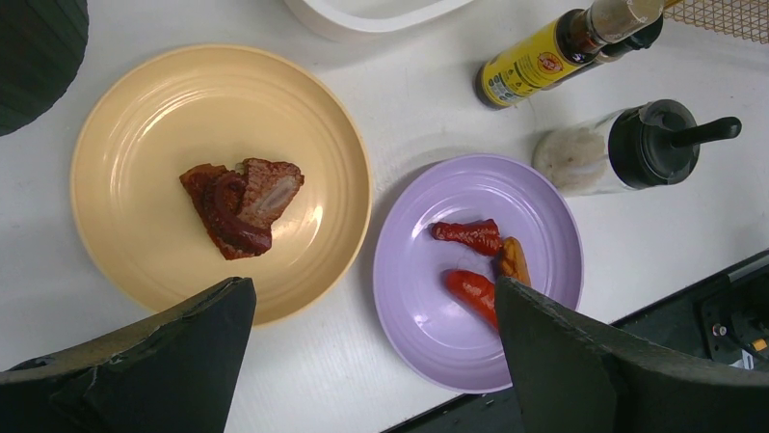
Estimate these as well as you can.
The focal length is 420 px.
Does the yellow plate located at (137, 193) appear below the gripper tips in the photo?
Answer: no
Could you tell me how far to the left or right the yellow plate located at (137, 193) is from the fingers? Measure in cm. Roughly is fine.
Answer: 17 left
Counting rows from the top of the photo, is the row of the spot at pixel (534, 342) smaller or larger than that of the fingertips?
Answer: larger
